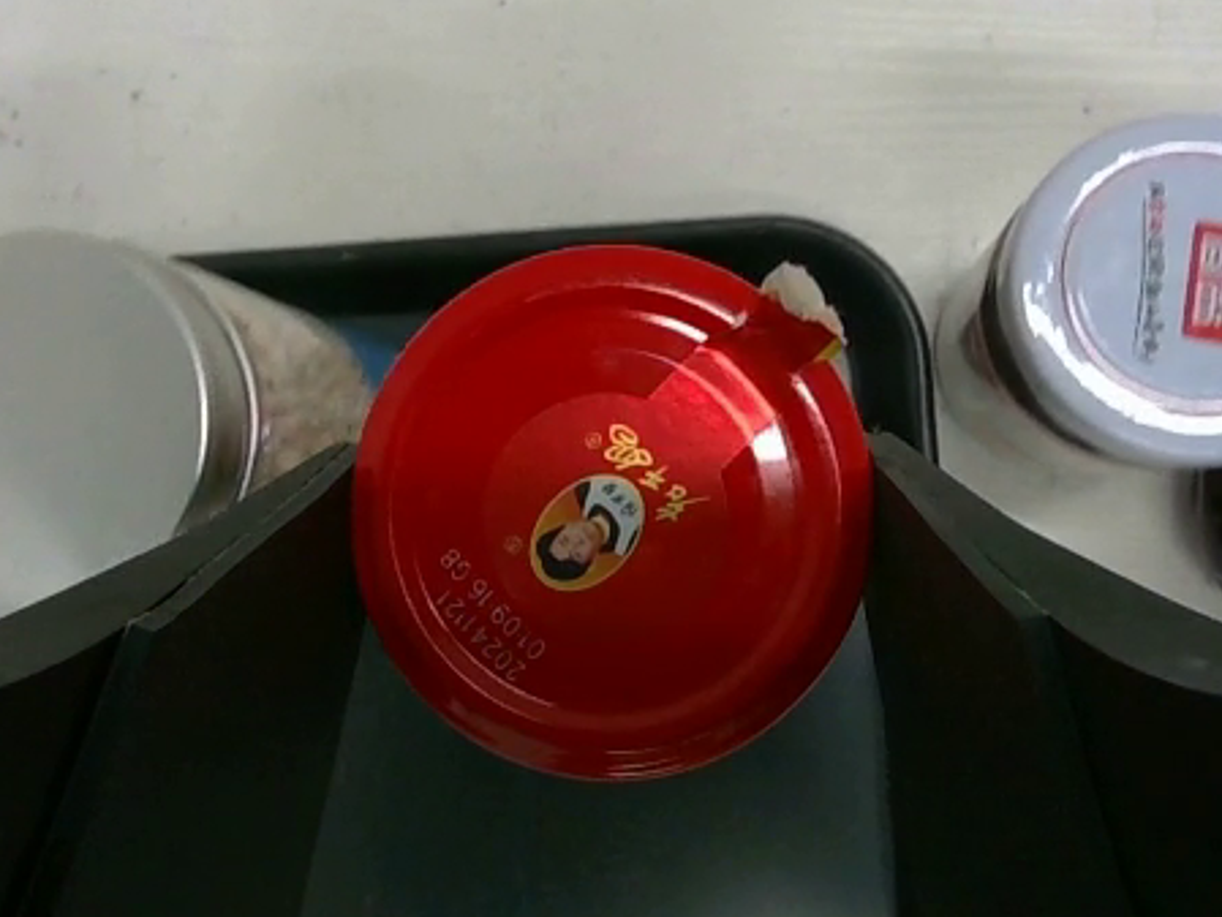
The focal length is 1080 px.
the red-lidded jar seen at (611,466) depth (from camera) = 125 millimetres
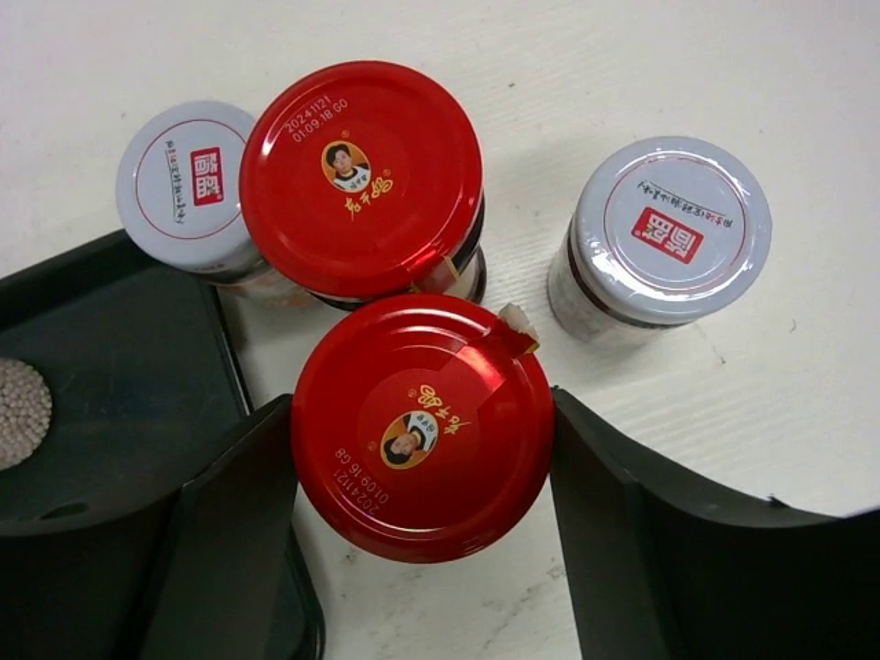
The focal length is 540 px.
the logo lid seen at (422,402) depth (from camera) = 125 millimetres
